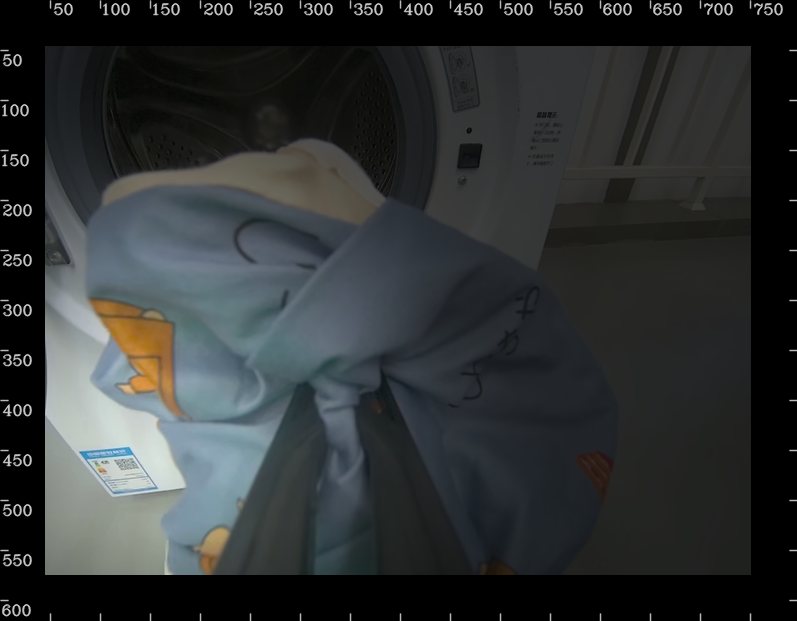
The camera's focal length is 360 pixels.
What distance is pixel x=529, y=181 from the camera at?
33.5cm
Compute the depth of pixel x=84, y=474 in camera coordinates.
48.2cm
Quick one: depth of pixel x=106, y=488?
47.2cm
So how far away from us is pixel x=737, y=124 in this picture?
129.3cm
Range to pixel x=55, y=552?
39.4cm
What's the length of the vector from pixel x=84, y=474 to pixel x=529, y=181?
71.3cm
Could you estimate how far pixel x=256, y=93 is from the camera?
51.1cm
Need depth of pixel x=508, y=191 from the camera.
33.5cm
